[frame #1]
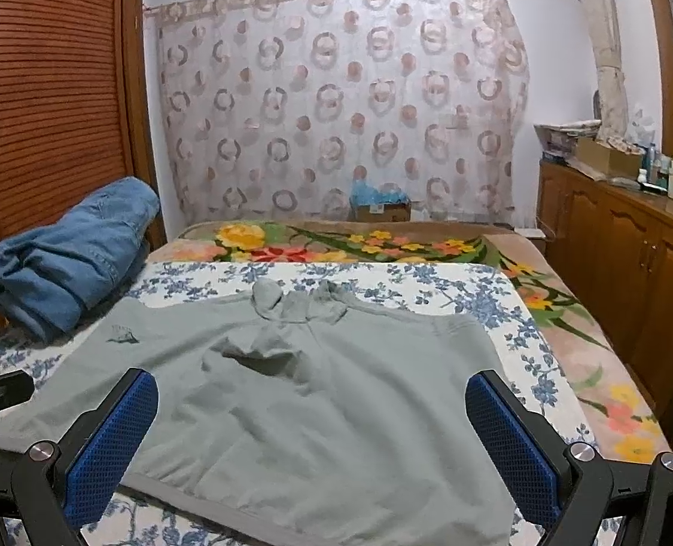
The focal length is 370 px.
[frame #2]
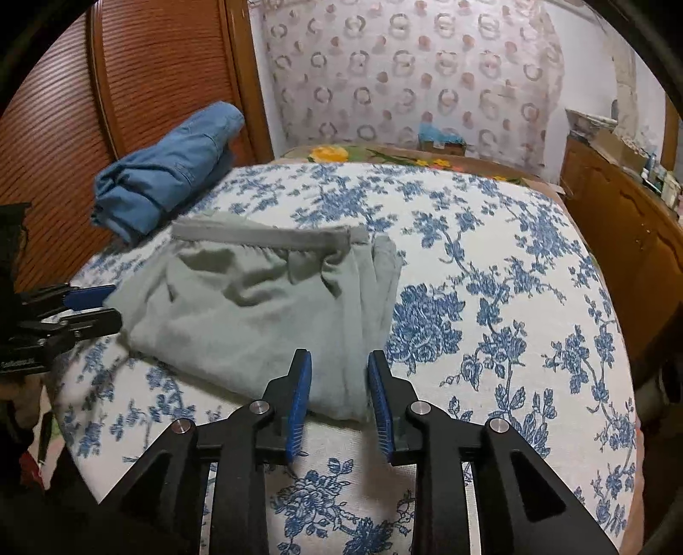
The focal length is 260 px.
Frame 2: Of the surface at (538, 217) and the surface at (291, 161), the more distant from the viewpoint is the surface at (291, 161).
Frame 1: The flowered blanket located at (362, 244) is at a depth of 4.4 ft.
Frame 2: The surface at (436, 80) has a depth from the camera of 4.4 ft.
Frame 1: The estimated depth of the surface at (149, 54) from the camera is 6.3 ft.
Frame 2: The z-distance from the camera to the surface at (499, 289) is 0.6 ft.
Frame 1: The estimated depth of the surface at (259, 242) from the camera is 4.5 ft.
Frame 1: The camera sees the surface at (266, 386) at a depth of 0.7 ft.
